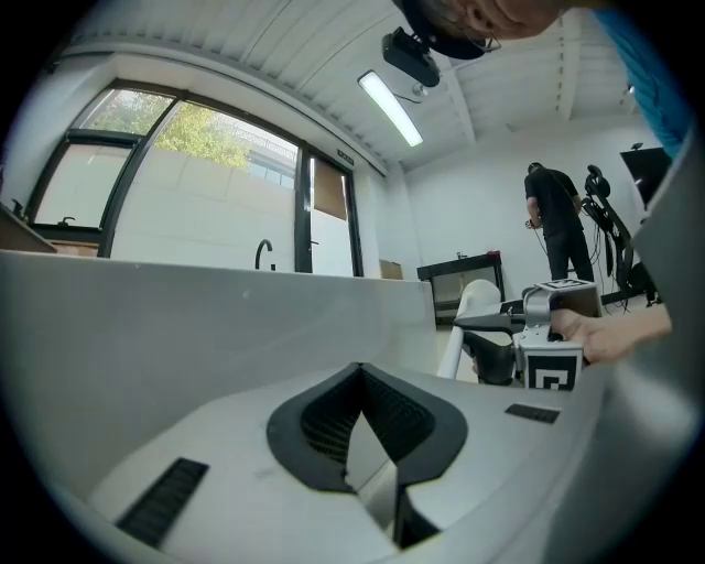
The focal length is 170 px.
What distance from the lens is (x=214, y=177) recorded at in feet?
3.500

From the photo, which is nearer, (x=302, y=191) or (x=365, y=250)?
(x=302, y=191)

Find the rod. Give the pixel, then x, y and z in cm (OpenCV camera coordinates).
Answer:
(457, 347), at (12.6, 8.5, 17.6)

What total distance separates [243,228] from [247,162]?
744mm

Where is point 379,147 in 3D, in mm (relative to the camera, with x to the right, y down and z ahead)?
(402, -2135, 2264)

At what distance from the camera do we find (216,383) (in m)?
0.156

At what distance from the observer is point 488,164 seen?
5.726 feet

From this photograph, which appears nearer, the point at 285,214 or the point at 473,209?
the point at 285,214

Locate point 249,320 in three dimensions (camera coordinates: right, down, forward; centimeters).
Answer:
(-14.7, 5.8, 20.6)

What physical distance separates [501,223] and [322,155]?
2625mm

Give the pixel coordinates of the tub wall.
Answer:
(199,321)

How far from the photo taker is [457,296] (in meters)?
2.080

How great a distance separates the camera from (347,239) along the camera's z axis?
87.53 inches

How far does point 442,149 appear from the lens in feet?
7.104

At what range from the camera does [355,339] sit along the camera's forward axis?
1.162ft

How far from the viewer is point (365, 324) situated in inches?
15.26

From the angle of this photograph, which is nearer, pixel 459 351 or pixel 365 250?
pixel 459 351

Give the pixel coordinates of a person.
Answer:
(556, 221)

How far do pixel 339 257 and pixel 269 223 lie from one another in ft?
3.024

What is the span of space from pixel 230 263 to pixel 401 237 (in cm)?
226.8
